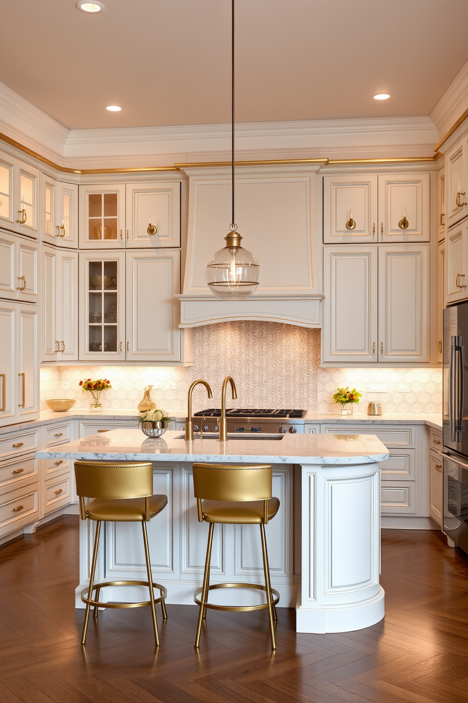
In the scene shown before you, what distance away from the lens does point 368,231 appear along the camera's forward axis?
571 centimetres

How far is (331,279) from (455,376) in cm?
162

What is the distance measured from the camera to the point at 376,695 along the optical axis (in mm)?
2734

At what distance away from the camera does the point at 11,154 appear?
16.5ft

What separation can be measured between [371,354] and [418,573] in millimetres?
2024

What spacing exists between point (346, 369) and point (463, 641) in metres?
3.08

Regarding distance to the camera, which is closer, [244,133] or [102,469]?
[102,469]

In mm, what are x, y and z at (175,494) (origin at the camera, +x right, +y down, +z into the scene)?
(-348, 855, 3828)

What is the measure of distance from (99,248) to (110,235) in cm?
16

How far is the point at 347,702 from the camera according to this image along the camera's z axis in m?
2.67

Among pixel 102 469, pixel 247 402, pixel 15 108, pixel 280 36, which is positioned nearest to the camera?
pixel 102 469

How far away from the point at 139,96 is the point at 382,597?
4.08m

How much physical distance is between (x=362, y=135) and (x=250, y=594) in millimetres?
4070

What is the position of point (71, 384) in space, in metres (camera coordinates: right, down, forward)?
(-1.64, 0.33, 6.45)

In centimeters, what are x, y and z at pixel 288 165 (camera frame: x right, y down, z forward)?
(48, -163, 562)

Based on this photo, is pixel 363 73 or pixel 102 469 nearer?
pixel 102 469

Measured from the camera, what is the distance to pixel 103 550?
382 centimetres

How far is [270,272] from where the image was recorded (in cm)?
566

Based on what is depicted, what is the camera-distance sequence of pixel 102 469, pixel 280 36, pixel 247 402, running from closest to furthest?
pixel 102 469 → pixel 280 36 → pixel 247 402

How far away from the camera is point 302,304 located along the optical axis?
562cm

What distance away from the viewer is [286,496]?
12.3 ft

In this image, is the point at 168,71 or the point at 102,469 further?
the point at 168,71

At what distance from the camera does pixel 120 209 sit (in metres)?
6.04
